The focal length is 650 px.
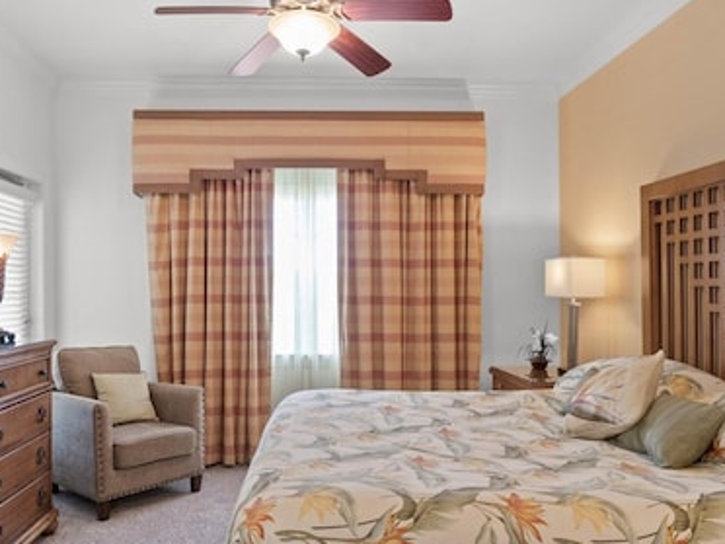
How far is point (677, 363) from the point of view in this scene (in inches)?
126

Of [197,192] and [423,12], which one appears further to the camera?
[197,192]

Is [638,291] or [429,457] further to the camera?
[638,291]

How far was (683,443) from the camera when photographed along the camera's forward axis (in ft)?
7.77

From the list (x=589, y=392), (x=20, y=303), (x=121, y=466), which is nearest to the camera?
(x=589, y=392)

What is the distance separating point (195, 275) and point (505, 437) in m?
2.81

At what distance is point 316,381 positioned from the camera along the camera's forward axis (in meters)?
5.03

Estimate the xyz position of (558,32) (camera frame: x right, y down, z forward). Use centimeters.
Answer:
(121, -149, 407)

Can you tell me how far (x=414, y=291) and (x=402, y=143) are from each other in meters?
1.12

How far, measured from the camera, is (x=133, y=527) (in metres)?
3.50

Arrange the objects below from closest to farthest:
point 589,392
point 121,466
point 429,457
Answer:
1. point 429,457
2. point 589,392
3. point 121,466

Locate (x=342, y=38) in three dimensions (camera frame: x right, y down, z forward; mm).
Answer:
(-99, -1089, 2977)

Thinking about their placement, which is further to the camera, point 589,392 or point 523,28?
point 523,28

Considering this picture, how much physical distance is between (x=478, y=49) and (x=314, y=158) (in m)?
1.38

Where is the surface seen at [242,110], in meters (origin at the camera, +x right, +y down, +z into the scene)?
(-0.92, -1.23, 4.83)

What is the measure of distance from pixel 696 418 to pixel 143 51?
374cm

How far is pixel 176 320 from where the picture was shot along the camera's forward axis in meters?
4.79

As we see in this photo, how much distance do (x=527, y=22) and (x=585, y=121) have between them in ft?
3.35

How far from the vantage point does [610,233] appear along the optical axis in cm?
425

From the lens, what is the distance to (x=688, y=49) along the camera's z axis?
3.36 m

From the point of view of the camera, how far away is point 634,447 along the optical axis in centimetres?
258

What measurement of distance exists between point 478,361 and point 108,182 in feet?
10.3

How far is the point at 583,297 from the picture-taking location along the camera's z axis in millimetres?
4172
